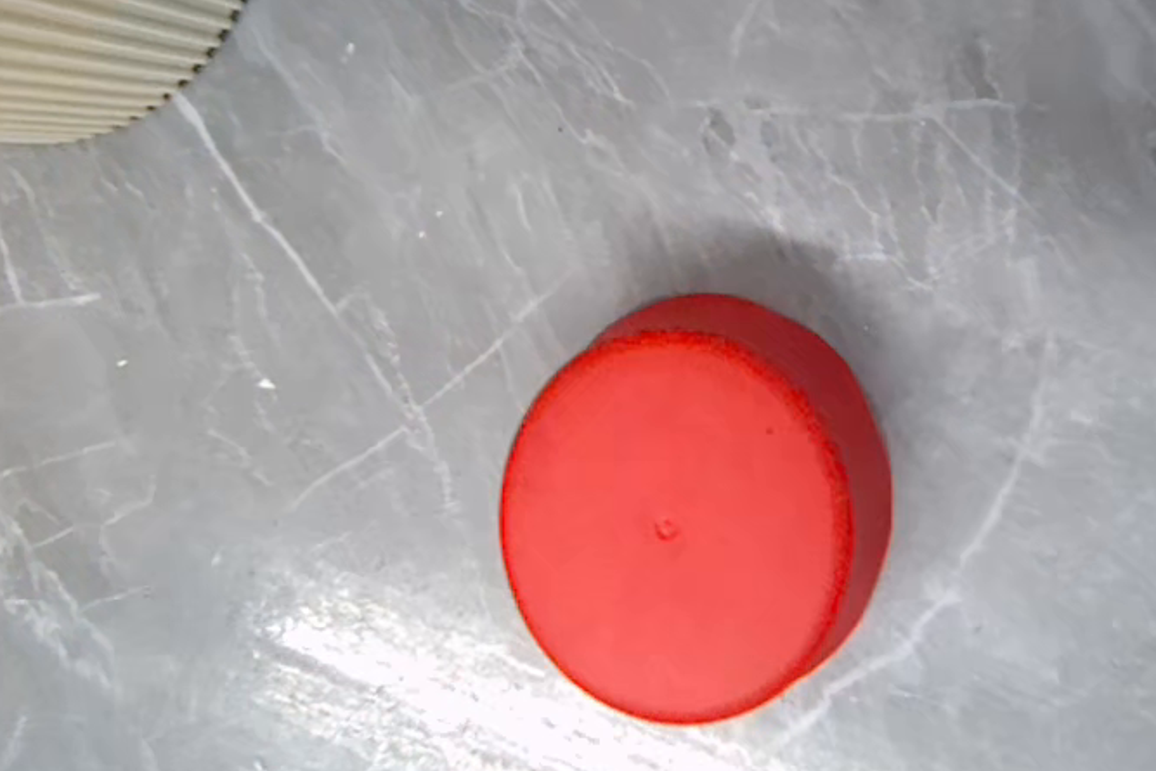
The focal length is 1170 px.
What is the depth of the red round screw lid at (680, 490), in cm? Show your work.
Physical size ≈ 6.4 cm
Edge pixels: (569, 365), (826, 656)
Size in the image = √((826 − 569)² + (656 − 365)²) = 388 px
Depth = focal length × physical size / size in the image = 1170 × 6.4 / 388 = 19.3 cm
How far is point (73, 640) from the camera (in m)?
0.262
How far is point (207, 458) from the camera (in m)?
0.257
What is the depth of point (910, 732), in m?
0.224
